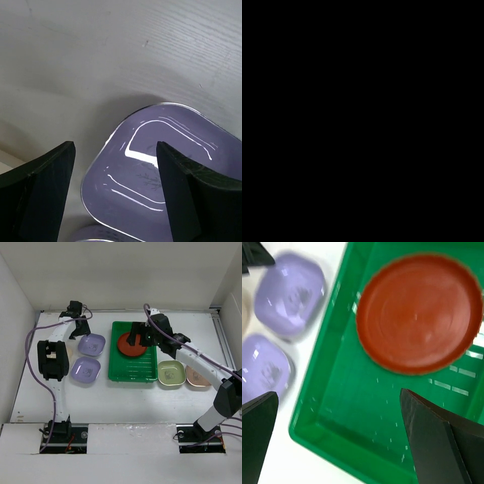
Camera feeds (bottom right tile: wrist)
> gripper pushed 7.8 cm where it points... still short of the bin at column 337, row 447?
No.
